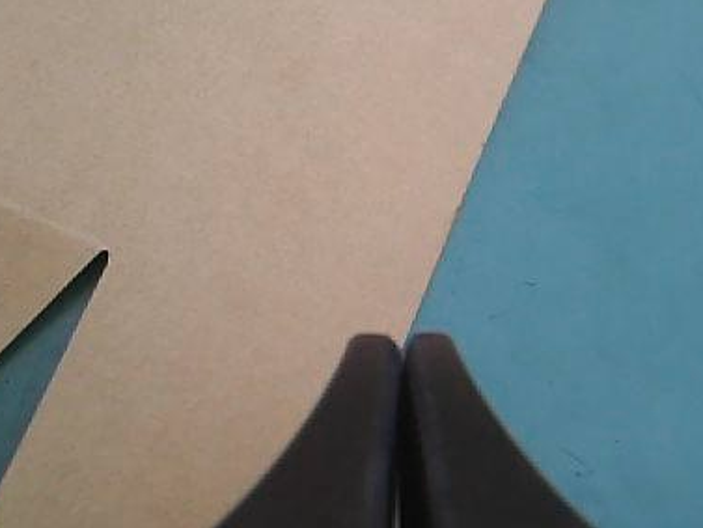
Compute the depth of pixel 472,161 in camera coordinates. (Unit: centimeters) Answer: 33.6
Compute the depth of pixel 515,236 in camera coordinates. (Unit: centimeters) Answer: 33.1
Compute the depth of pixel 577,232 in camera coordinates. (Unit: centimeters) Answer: 33.3
